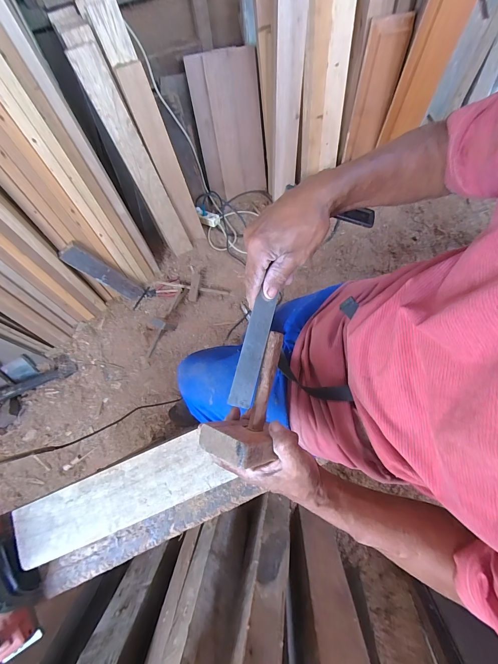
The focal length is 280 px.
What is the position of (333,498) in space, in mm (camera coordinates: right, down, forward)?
(100, 196, 335)

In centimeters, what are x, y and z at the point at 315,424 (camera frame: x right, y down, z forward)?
(10.7, 14.8, 45.5)

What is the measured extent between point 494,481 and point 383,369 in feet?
0.452

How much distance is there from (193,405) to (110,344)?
920 mm

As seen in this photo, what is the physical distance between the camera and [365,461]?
0.410 metres

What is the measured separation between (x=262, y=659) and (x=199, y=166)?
1.613 meters

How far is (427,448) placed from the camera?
293 mm

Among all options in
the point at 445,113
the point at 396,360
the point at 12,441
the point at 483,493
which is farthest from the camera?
the point at 445,113

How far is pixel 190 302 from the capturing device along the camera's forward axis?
1.367 metres

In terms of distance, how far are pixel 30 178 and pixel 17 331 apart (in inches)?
25.16

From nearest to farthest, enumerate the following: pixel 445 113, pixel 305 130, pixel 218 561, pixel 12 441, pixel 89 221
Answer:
pixel 218 561, pixel 89 221, pixel 12 441, pixel 305 130, pixel 445 113

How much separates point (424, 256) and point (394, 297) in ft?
4.498

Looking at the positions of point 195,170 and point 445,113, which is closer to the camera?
point 195,170

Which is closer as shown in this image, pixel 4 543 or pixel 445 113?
pixel 4 543

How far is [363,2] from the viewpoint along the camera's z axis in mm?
1172

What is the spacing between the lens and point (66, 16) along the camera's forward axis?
34.08 inches

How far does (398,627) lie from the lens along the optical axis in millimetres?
691

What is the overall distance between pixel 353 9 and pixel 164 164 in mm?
999

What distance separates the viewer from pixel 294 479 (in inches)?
12.36

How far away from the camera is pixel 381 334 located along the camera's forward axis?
0.340 metres

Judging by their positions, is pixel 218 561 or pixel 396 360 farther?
pixel 218 561

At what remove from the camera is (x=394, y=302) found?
1.102 feet

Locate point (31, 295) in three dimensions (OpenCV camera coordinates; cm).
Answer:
(-84.9, -14.2, 111.2)
